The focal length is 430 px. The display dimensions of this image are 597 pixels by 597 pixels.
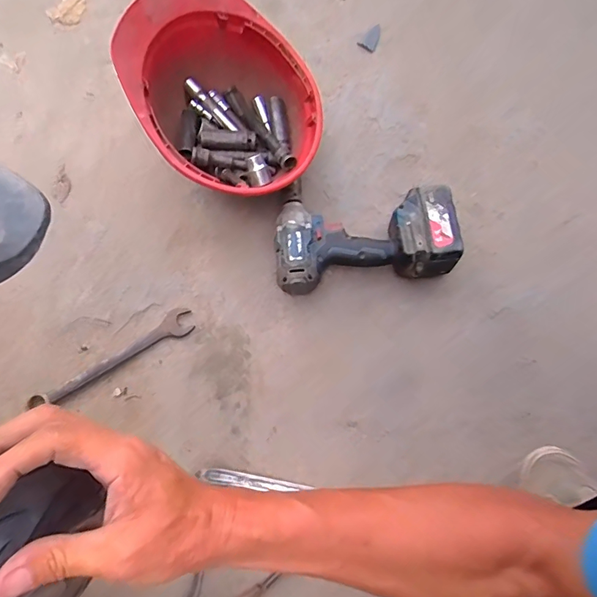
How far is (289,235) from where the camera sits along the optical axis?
0.593 m

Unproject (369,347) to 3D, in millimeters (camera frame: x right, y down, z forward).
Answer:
(96, 67, 604)

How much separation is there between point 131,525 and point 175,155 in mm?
446

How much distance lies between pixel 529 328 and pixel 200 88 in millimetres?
572

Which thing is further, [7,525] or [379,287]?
[379,287]

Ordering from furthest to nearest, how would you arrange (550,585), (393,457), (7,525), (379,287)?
(379,287) > (393,457) > (550,585) > (7,525)

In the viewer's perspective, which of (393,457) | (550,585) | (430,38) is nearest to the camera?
(550,585)

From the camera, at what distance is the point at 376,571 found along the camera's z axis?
11.85 inches

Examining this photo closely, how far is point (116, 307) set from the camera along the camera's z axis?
2.004 ft

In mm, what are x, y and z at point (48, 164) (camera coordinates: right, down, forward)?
(-398, -212, 668)

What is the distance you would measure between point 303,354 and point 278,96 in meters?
0.379

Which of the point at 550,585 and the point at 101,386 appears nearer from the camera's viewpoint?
the point at 550,585

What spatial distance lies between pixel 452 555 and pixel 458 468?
27.1 centimetres

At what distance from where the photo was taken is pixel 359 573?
300 mm

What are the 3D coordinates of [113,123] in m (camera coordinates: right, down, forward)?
(-0.309, -0.291, 0.707)

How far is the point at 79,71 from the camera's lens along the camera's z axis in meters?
0.728

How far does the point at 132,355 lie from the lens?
23.15 inches

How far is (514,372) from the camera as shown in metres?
0.606

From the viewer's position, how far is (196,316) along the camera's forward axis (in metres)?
0.612

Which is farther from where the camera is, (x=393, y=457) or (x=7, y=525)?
(x=393, y=457)

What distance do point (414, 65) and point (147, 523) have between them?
0.987m

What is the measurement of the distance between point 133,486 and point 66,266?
1.578 feet

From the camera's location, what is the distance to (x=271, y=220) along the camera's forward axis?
64.7cm
